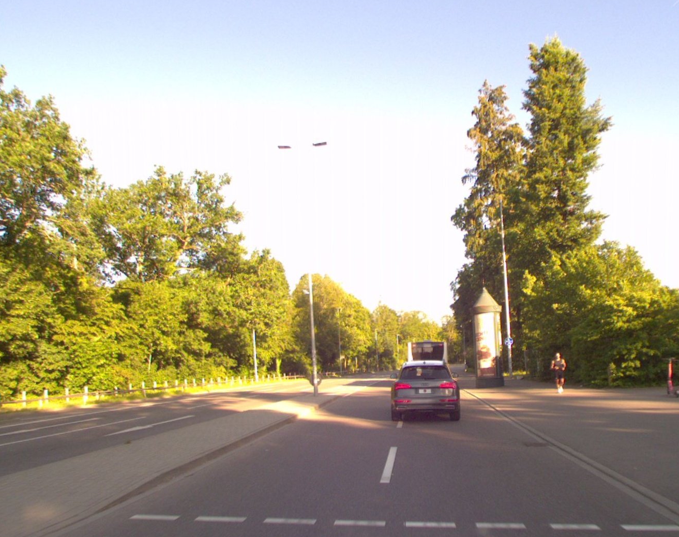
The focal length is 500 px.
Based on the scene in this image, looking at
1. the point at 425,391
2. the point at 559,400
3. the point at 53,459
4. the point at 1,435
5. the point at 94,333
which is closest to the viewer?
the point at 53,459

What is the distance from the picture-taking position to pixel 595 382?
796 inches

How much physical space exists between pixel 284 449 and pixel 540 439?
17.0 ft

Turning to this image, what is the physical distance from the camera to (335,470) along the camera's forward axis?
7.16 metres

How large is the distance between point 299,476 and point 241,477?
2.73 ft

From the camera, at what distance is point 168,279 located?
53239 millimetres

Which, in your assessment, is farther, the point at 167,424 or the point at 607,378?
the point at 607,378

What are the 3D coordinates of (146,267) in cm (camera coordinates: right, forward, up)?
(-2002, 5450, -21)

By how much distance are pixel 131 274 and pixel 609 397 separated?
5075 cm

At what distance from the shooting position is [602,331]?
68.1 feet

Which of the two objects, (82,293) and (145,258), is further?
(145,258)

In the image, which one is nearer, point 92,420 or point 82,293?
point 92,420

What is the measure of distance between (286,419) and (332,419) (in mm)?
1429

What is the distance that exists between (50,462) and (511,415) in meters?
11.4

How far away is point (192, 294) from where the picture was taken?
4663 centimetres

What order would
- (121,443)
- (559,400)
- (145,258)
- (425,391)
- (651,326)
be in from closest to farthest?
(121,443) < (425,391) < (559,400) < (651,326) < (145,258)

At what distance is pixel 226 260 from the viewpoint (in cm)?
5796

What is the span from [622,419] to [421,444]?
5483 millimetres

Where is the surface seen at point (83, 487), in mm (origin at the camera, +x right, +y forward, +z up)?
(-3229, 6175, -2724)

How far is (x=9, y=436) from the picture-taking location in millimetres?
13469

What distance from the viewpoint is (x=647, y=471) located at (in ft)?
20.6

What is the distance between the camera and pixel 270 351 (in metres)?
65.3

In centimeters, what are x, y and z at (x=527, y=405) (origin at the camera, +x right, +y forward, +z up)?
(628, 1591, -447)
